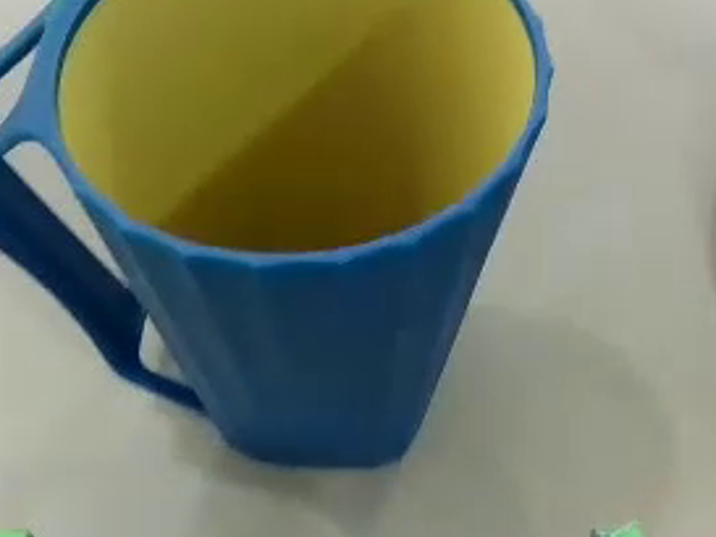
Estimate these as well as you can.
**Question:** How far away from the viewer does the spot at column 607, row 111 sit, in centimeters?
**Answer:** Somewhere near 29.0 cm.

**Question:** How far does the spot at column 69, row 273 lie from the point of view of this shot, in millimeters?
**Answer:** The spot at column 69, row 273 sits about 201 mm away.

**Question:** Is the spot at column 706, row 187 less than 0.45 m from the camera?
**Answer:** Yes.

